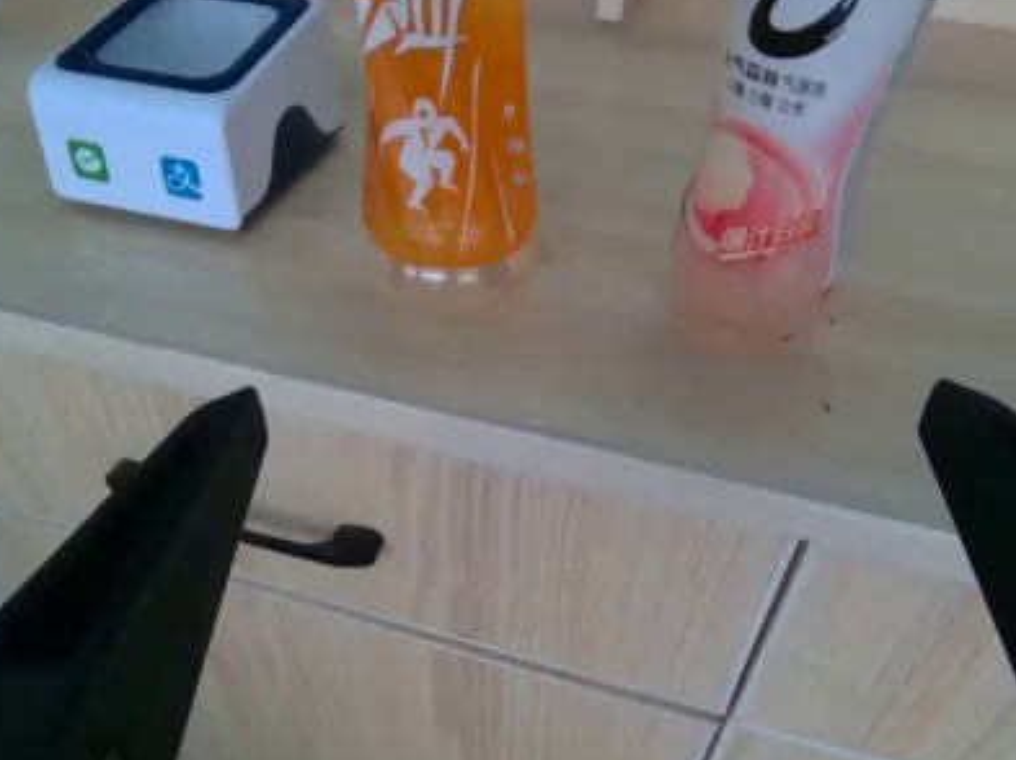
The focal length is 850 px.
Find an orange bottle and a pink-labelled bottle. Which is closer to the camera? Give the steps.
Orange bottle: at (451, 164), depth: about 30.6 cm
Pink-labelled bottle: at (818, 37), depth: about 24.3 cm
Depths: 24.3 < 30.6
Answer: pink-labelled bottle
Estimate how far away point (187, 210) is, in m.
0.37
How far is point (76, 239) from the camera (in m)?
0.38
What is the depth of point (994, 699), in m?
0.33
